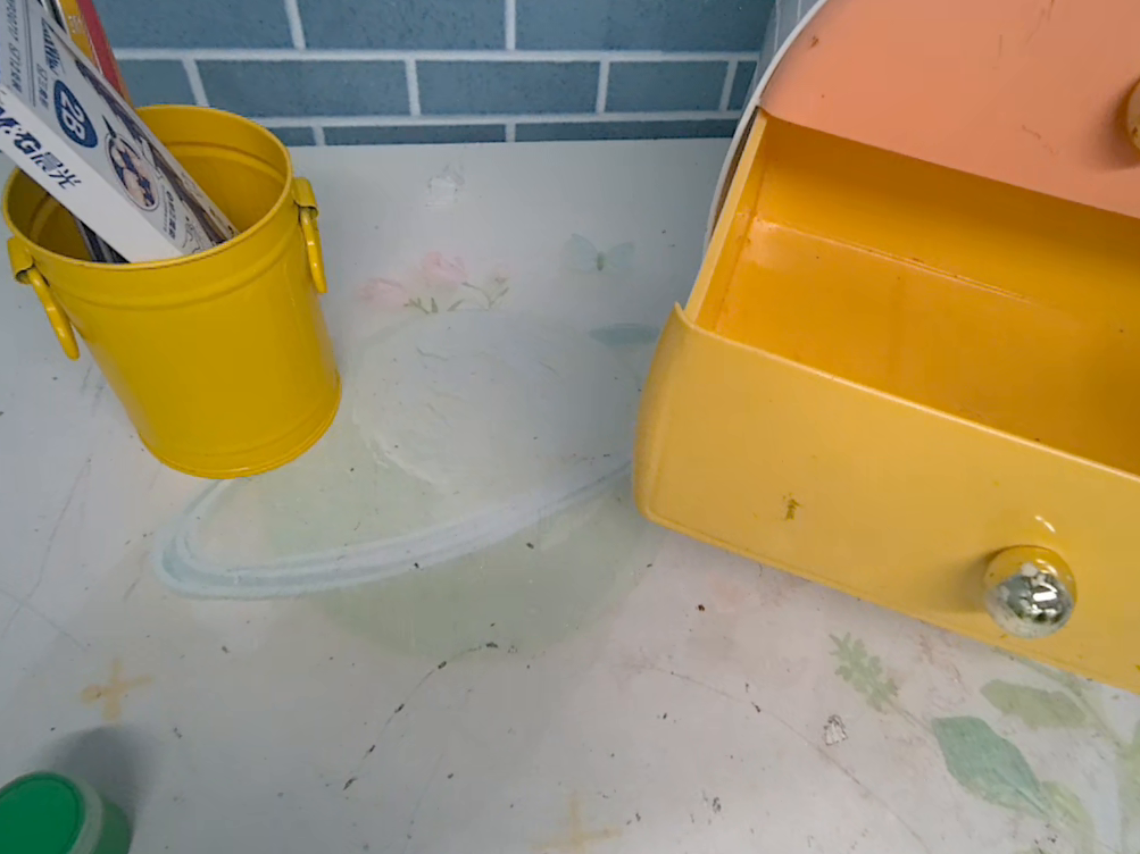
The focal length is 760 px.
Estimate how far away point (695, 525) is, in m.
0.243
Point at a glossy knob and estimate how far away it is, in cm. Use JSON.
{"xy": [1029, 588], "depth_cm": 19.6}
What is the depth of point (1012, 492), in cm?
19.1
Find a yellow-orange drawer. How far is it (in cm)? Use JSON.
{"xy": [960, 366], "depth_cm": 30.9}
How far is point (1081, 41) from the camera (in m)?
0.211
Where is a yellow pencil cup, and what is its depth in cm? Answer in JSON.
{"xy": [204, 333], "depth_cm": 28.8}
